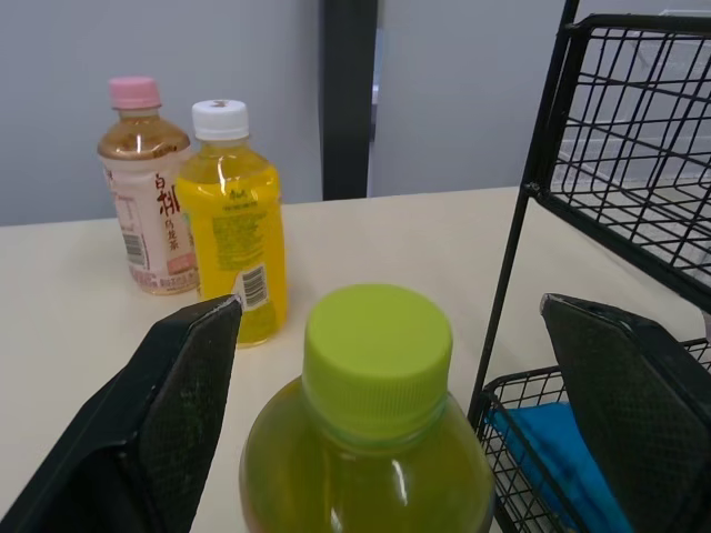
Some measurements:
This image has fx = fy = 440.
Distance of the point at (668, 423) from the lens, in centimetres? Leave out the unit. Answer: 6.3
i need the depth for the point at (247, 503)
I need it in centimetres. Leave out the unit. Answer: 9.5
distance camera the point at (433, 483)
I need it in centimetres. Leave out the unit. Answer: 8.8
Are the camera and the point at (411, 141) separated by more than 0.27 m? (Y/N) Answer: Y
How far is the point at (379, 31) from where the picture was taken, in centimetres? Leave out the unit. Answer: 55.6
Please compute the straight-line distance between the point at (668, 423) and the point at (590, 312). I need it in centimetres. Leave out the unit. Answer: 2.5
